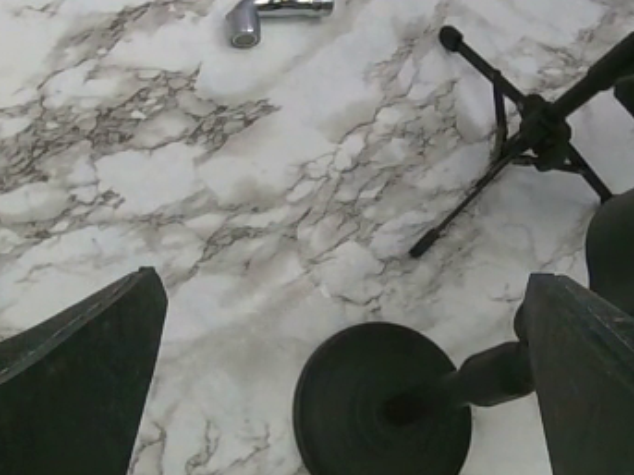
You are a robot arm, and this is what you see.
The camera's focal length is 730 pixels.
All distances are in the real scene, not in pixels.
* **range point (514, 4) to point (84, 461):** 58 cm
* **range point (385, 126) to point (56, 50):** 22 cm
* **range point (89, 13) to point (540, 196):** 34 cm
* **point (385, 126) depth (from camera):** 51 cm
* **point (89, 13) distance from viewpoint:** 46 cm
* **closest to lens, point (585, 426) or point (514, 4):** Point (585, 426)
